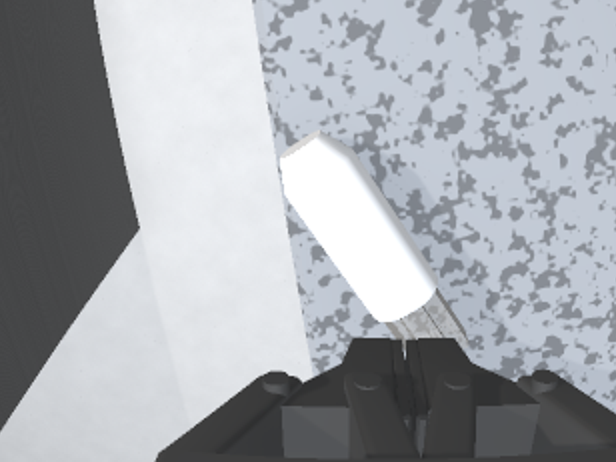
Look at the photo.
1. Tell me the distance between the camera and the plug at 367,239. Use cm.
approximately 11.5 cm
2. how far away is the surface at 571,333 from the camera in this shot
Use cm.
approximately 13.6 cm
3. Is the surface at 137,305 farther from the camera than the surface at 543,313?
yes
4. Tell me the distance from the viewpoint to the surface at 103,107. Use cm.
approximately 92.0 cm
5. Out of the surface at 131,345 and the surface at 53,229, which one is the farther away?
the surface at 131,345
6. How far into the scene is the surface at 55,1, counting from the camera, in cm?
approximately 76.4 cm
7. Distance of the surface at 543,313 relative to the surface at 53,229, in cm?
approximately 69.1 cm
